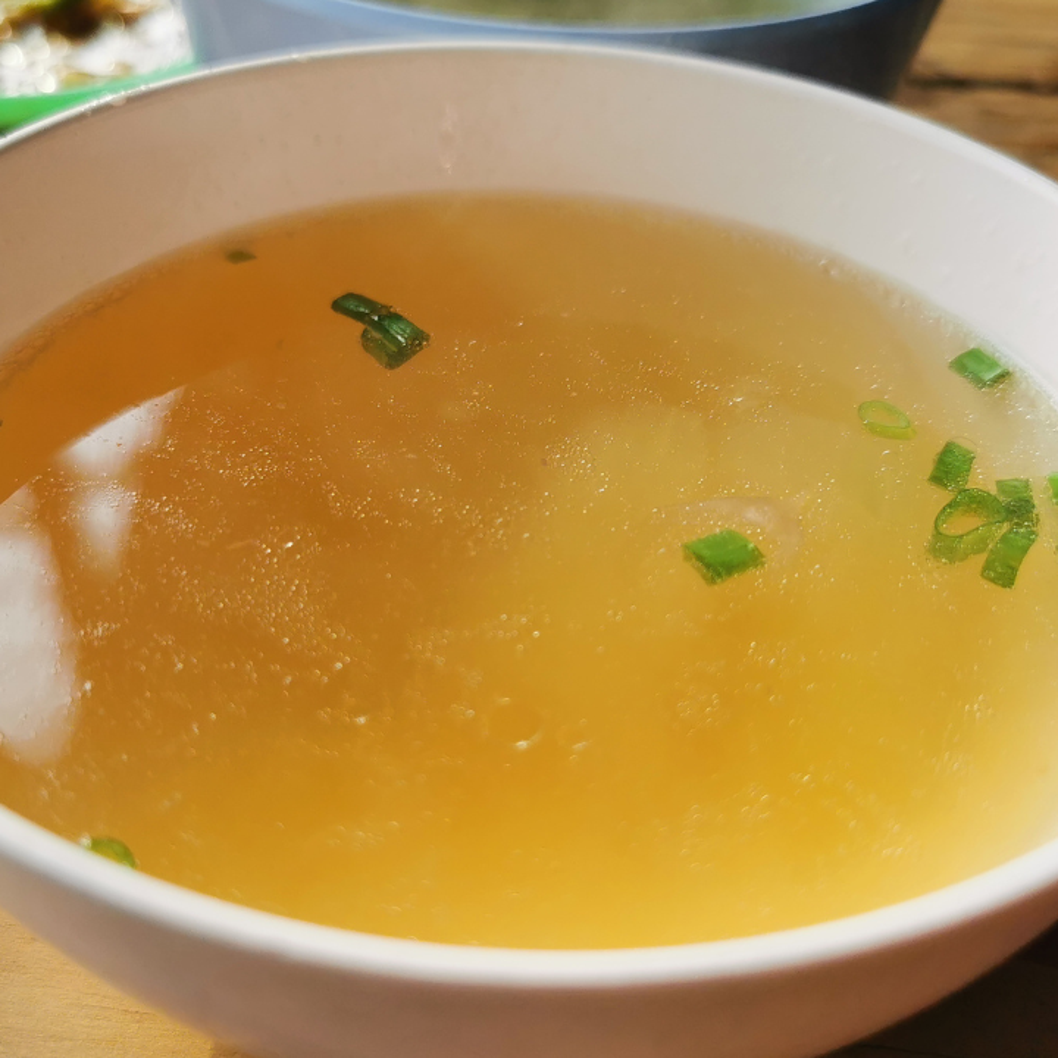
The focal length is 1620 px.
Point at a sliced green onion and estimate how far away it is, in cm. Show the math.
Location: (382, 329)
Endpoints: (340, 297), (415, 353)
Size in pixels = sqrt((415 - 340)^2 + (353 - 297)^2) = 94 px
Actual size: about 1.3 cm
Depth = focal length * actual size / size in pixels = 1620 * 1.3 / 94 = 22.4 cm
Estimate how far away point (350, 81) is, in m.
0.22
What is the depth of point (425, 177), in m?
0.24
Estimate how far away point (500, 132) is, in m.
0.23
